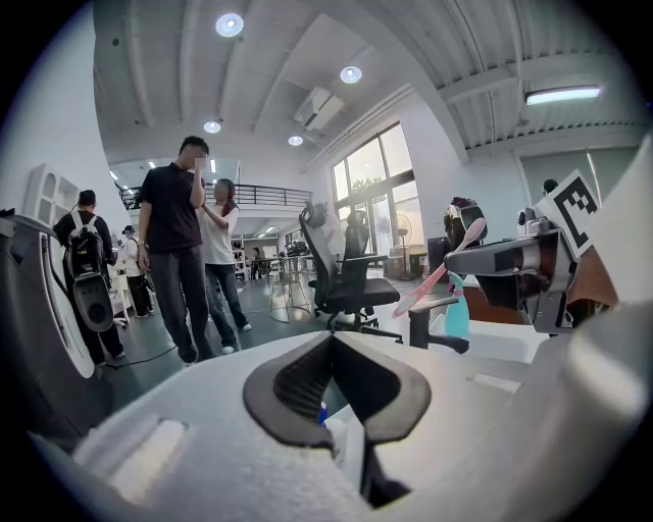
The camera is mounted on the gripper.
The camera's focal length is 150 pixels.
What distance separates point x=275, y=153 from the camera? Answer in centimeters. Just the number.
528
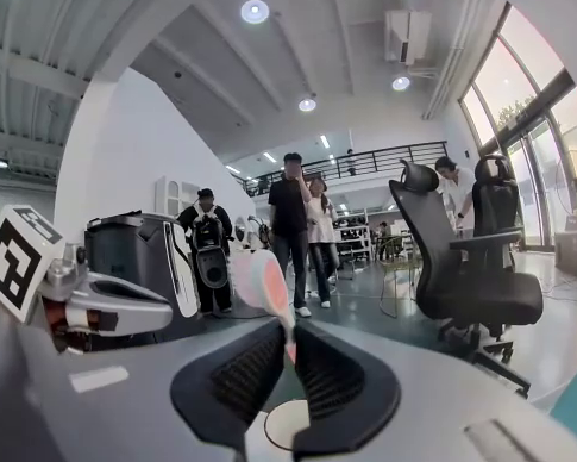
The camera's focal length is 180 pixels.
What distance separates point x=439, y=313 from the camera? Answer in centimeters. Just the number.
59
